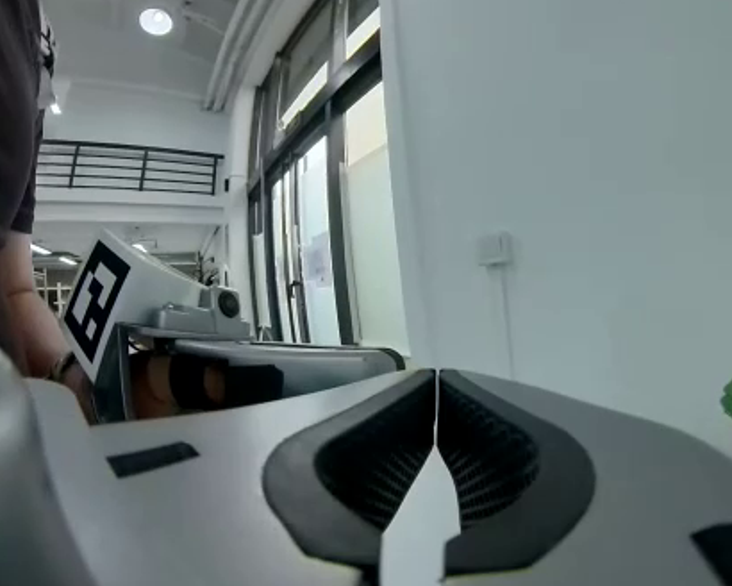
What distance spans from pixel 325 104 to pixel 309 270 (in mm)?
1391

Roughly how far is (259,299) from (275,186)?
167.4cm

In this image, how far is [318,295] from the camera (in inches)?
91.71

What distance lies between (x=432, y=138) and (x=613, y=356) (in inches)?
32.75

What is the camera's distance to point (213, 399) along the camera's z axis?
0.12 m

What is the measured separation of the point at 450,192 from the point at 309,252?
1799 millimetres

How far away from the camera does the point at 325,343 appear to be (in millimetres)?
2360

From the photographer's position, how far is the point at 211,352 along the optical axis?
0.12 m

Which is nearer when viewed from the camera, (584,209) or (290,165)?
(584,209)

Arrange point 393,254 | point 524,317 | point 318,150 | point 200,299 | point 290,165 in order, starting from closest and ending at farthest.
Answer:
point 200,299, point 524,317, point 393,254, point 318,150, point 290,165

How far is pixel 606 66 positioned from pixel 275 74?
459.5cm

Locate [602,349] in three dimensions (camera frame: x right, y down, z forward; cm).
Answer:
(52.5, 15.7, 46.9)

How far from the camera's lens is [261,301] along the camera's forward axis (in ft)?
13.05

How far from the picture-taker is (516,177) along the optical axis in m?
0.57

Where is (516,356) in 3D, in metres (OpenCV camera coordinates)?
(0.399, 0.188, 0.660)

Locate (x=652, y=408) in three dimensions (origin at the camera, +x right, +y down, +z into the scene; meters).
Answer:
(0.607, 0.303, 0.380)

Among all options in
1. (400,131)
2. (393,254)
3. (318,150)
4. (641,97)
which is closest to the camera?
(641,97)

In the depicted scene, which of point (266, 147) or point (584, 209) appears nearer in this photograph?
point (584, 209)

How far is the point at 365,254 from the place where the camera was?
1.77 metres

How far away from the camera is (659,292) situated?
13.67 inches

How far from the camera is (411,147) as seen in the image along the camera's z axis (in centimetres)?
85.8

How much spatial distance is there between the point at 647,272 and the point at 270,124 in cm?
440.8

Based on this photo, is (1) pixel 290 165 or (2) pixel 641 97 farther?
(1) pixel 290 165
